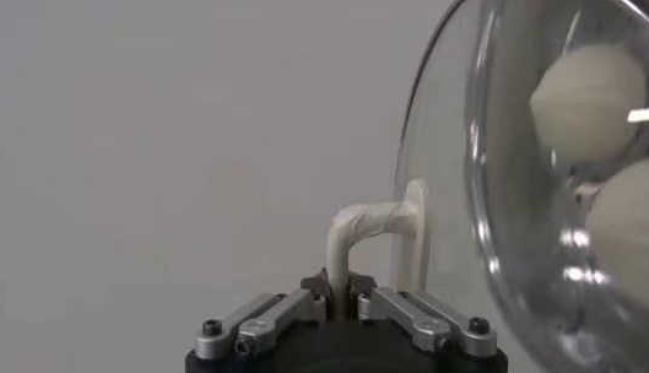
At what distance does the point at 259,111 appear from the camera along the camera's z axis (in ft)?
1.714

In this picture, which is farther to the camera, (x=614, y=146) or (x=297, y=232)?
(x=297, y=232)

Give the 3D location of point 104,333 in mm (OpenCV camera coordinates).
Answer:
(-293, 195, 525)

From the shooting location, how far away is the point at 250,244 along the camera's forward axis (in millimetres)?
531

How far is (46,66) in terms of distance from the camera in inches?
19.76

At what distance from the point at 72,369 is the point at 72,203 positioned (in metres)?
0.224

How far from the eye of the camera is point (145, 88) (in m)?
0.511

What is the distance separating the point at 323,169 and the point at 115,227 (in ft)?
0.930

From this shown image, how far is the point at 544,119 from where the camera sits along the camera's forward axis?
0.274 meters

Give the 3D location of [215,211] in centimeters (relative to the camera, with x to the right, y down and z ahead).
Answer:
(-14.3, 3.3, 52.6)

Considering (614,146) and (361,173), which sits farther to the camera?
(361,173)

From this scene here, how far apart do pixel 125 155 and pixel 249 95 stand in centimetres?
17.9

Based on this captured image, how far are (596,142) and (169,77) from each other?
1.523 feet

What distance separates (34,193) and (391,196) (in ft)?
1.539

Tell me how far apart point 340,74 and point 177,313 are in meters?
0.382

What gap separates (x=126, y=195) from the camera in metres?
0.519

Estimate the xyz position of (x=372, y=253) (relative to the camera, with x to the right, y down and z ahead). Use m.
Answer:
(0.064, 0.090, 0.546)

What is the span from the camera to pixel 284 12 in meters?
0.517

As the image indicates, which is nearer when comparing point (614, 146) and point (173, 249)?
point (614, 146)

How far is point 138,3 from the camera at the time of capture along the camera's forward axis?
0.504 meters

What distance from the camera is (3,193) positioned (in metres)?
0.510
